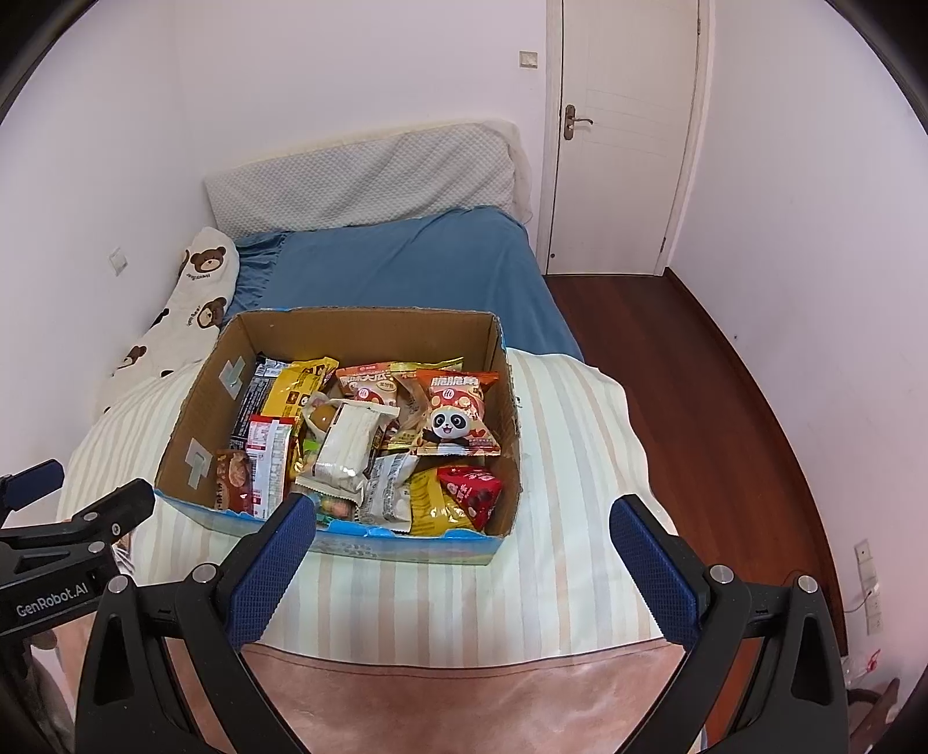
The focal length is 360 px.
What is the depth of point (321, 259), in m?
1.293
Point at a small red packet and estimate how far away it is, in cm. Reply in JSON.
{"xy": [475, 490], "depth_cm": 30.7}
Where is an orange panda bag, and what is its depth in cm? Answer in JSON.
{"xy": [452, 425], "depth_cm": 33.2}
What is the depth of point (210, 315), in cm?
106.5
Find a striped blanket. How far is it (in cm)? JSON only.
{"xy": [555, 593], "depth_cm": 30.8}
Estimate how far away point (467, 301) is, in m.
1.064
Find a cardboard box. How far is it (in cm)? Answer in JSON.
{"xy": [352, 336], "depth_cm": 41.3}
